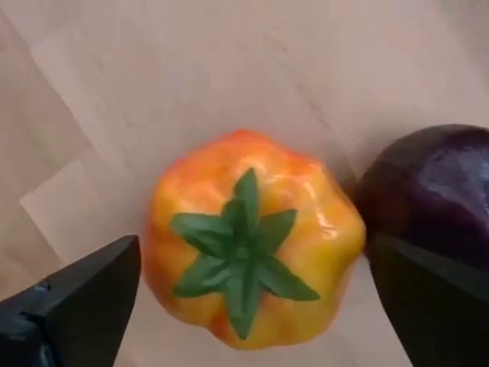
Teleop here, how wide is the orange-yellow tomato-like fruit @ (245,252) so I can set the jaws?
=> 2.7 inches, roughly.
Tell me the distance between the orange-yellow tomato-like fruit @ (245,252) and the dark purple fruit @ (462,203).
=> That's roughly 2.8 inches.
Give me the depth of the orange-yellow tomato-like fruit @ (245,252).
=> 4.3 inches, roughly.
Depth of the dark purple fruit @ (462,203) from the viewer?
=> It's roughly 4.5 inches from the lens.
